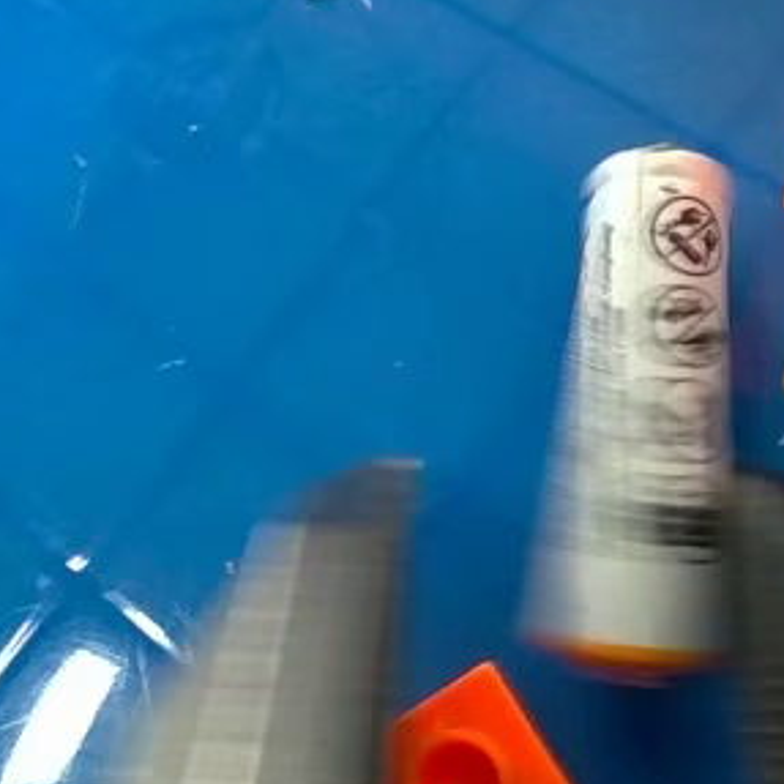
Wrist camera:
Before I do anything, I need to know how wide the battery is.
about 1.6 centimeters
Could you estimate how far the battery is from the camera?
about 10.3 centimeters
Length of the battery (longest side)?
about 5.3 centimeters
